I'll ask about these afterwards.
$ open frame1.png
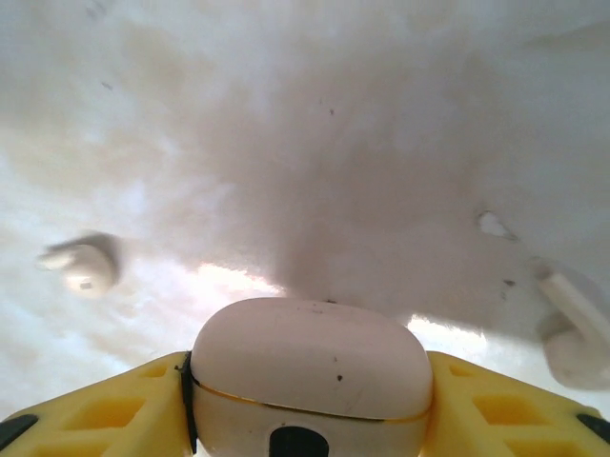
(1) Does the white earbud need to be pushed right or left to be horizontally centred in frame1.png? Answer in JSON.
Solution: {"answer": "right"}
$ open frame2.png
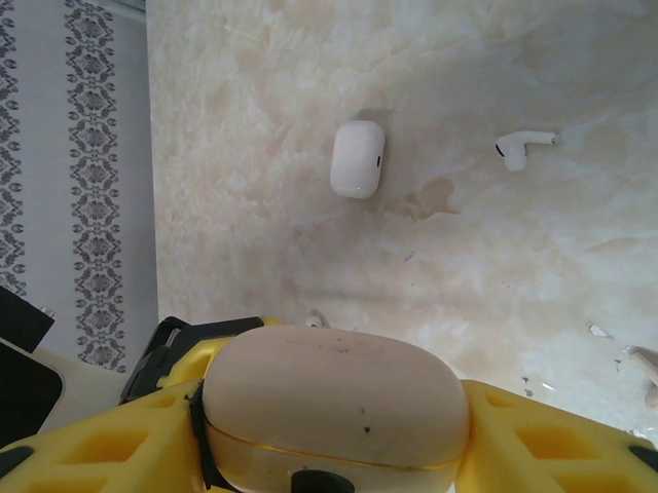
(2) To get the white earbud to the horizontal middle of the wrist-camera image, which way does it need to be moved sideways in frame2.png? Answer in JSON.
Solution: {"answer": "left"}
